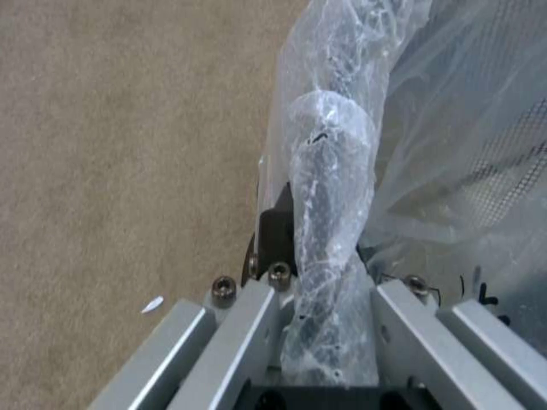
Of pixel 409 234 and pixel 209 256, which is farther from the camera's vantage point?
pixel 209 256

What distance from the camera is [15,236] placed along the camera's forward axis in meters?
0.371

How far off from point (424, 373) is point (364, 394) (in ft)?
0.063

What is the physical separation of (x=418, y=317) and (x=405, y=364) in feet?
0.035

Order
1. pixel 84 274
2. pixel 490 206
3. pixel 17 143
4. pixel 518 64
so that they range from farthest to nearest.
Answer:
pixel 17 143, pixel 84 274, pixel 490 206, pixel 518 64

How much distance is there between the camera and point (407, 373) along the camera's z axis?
77 millimetres

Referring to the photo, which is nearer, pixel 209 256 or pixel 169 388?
pixel 169 388

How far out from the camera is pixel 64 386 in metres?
0.319

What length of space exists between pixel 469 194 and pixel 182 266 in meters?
0.324

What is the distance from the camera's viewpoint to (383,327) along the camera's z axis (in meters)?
0.086

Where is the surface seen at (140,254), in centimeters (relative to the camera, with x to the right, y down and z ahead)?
(-18.2, 5.0, 37.1)

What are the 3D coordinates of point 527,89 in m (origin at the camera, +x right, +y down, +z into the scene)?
(0.150, -0.051, 0.161)

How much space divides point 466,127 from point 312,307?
6.56 inches

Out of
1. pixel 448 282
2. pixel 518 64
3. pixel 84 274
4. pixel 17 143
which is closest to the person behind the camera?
pixel 518 64

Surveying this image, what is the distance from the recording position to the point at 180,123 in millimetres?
439

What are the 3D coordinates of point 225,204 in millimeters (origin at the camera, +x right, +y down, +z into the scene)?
(-70, -2, 402)

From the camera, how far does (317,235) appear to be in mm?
94

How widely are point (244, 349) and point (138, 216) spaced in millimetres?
368

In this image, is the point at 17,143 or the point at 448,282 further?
the point at 17,143

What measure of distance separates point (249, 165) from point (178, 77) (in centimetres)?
17.7

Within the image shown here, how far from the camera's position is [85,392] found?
1.046 ft

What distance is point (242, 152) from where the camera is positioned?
0.431 meters

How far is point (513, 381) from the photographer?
0.063 metres
